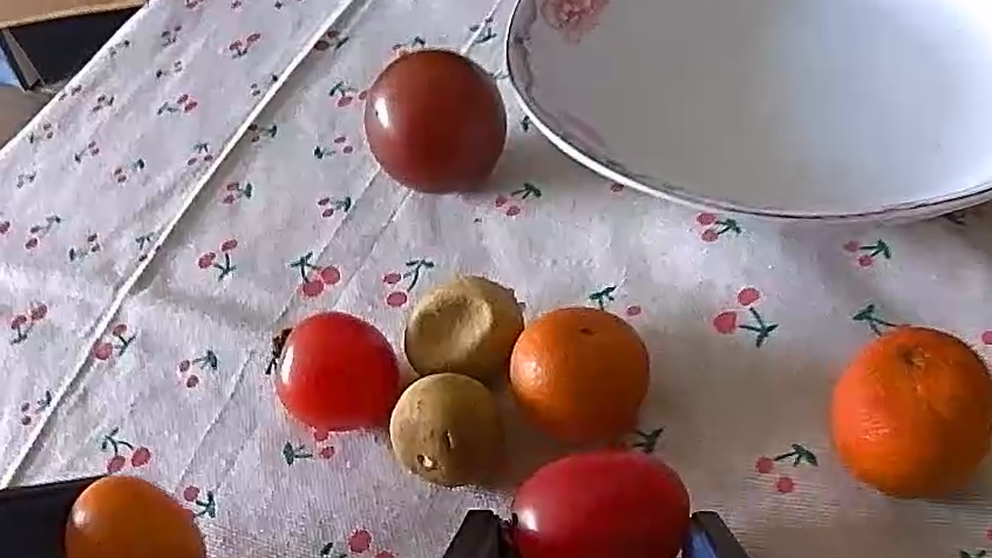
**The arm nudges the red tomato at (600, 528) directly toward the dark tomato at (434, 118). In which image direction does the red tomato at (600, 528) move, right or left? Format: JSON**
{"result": "left"}

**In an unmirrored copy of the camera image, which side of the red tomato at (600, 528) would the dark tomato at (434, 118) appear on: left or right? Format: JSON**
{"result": "left"}

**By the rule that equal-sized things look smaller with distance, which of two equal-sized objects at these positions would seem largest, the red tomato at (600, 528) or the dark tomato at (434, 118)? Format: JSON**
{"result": "the red tomato"}

